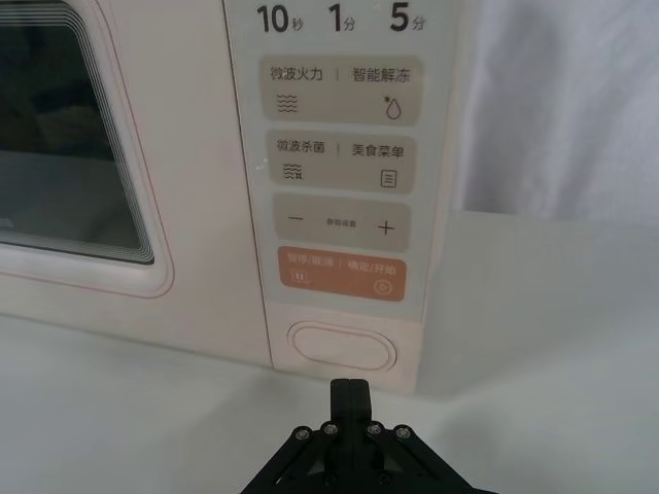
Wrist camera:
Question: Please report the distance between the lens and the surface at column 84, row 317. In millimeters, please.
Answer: 260 mm.

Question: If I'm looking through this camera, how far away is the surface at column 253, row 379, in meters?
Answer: 0.246 m.

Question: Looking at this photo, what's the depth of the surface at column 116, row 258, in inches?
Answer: 9.0 in.

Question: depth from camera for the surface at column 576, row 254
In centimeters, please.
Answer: 35.5 cm.

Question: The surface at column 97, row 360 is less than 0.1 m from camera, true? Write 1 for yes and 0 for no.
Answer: 0

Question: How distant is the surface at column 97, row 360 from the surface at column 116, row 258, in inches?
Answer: 3.1 in.

